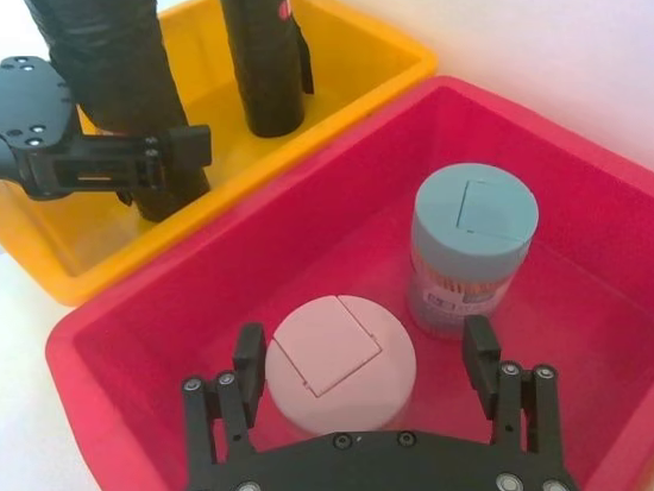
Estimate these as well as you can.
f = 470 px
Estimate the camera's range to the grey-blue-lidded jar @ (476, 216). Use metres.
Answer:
0.178 m
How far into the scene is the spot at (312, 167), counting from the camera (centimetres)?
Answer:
22.3 cm
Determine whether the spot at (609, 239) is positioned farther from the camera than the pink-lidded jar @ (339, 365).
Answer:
yes
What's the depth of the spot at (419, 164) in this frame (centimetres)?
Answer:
28.4 cm
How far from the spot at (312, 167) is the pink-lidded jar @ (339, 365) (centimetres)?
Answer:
10.8 cm
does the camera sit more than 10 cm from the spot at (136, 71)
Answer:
yes
